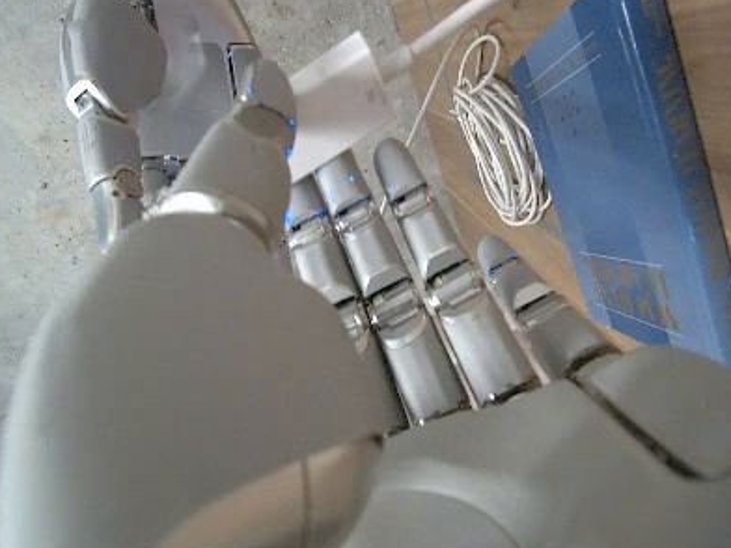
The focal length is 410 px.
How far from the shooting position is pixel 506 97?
43.3 centimetres

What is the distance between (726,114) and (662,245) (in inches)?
3.13

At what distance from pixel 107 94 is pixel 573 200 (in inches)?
13.43

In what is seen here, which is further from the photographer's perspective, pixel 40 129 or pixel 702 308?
pixel 40 129

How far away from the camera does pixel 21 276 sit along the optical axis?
34.29 inches

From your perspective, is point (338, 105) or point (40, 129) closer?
point (338, 105)

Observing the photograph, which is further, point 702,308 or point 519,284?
point 702,308

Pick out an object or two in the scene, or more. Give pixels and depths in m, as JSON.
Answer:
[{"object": "blue book", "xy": [634, 157], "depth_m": 0.266}, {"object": "white connector", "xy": [336, 82], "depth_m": 0.126}]

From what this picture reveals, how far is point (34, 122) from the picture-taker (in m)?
0.778

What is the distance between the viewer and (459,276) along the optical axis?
11.9 cm

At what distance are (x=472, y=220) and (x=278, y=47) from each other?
1.538 ft

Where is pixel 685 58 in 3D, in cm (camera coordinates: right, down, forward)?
(17.9, -11.0, 23.0)

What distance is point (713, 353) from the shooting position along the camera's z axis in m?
0.258

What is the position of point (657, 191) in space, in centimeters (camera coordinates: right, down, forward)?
(18.5, -4.8, 25.7)

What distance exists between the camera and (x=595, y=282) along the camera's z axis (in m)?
0.377

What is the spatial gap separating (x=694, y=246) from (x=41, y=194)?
994mm

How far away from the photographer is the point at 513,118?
426 millimetres

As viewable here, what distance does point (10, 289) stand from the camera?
87.7 cm
